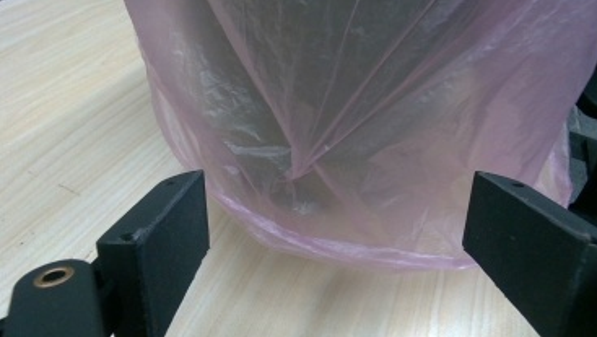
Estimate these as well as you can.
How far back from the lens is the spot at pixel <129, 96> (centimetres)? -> 30.8
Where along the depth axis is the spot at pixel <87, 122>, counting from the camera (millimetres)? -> 282
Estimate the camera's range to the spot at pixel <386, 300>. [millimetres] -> 206
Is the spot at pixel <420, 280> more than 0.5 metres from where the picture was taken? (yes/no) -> no
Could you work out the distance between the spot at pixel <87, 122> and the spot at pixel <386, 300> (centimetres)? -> 25.9
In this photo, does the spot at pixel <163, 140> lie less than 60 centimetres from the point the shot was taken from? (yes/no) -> yes
